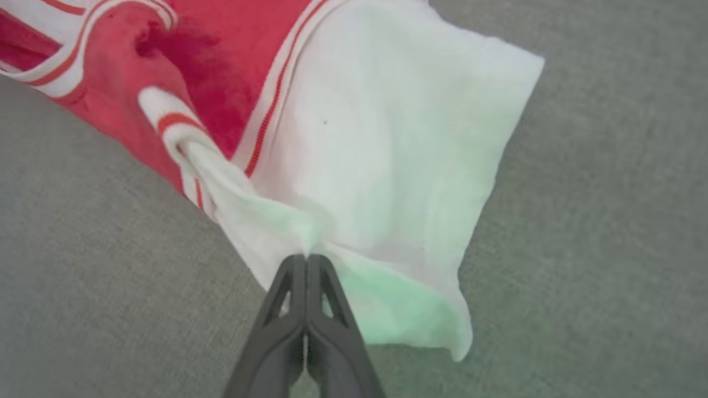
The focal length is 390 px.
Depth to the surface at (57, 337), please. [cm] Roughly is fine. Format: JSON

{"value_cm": 17}

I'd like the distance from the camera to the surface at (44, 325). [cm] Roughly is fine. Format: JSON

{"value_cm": 18}

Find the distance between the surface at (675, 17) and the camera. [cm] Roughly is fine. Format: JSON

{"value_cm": 18}

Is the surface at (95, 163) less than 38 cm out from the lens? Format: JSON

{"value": true}

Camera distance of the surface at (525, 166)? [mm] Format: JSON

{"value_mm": 170}

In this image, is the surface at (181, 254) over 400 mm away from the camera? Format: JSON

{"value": false}

